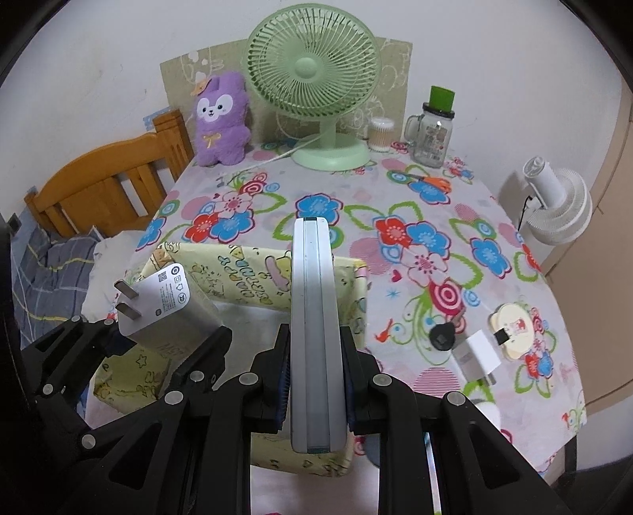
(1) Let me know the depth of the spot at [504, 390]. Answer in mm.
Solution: 193 millimeters
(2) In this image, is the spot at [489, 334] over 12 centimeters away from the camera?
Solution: Yes
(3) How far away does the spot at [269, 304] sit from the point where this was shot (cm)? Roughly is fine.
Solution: 25 centimeters
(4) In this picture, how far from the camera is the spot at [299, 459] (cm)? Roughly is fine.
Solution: 10 centimeters
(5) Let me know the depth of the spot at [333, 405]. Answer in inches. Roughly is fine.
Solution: 3 inches
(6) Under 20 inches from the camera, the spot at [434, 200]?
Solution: Yes
